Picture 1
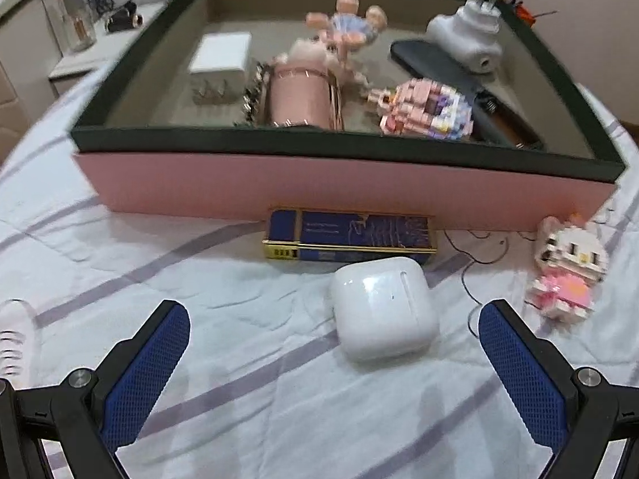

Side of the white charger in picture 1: left.
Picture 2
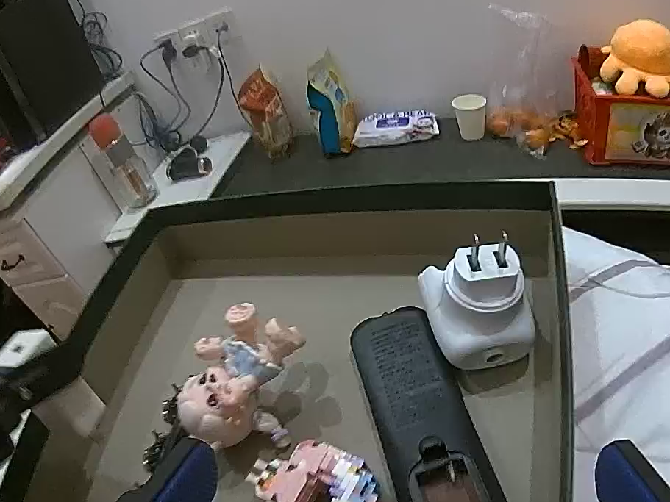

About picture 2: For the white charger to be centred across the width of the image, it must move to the left.
